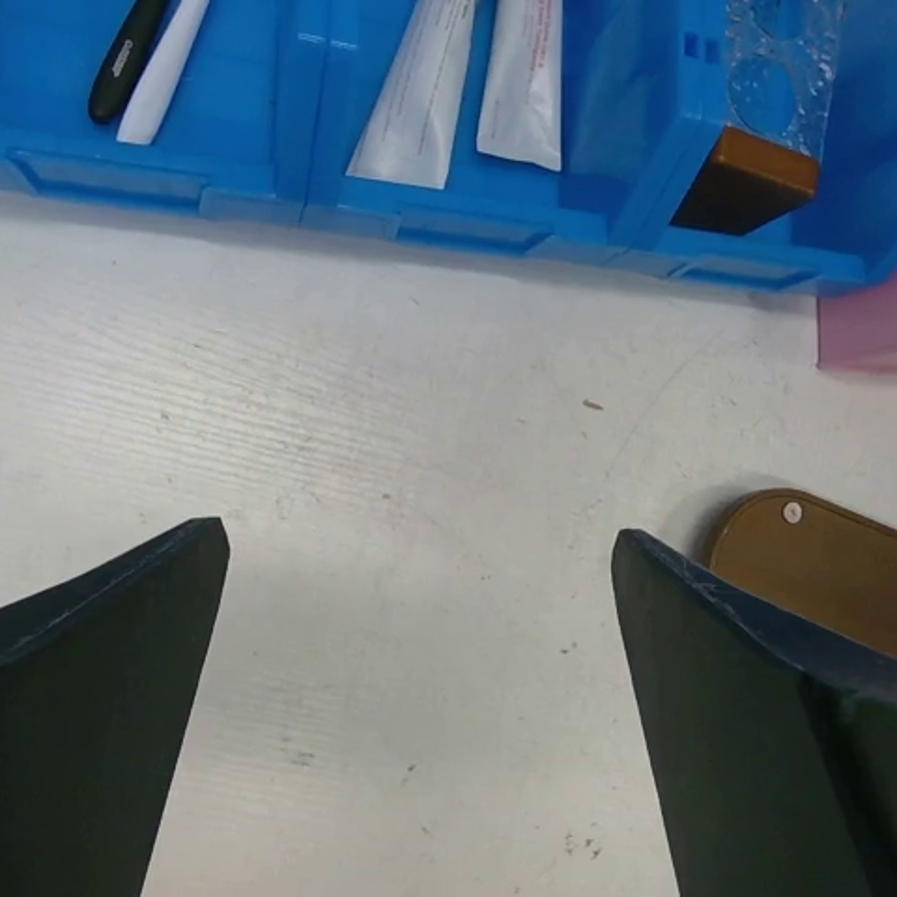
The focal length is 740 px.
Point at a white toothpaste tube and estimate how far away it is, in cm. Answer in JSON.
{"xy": [522, 101], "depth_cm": 37.5}
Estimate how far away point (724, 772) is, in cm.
9.0
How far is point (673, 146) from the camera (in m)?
0.303
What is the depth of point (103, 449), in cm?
33.1
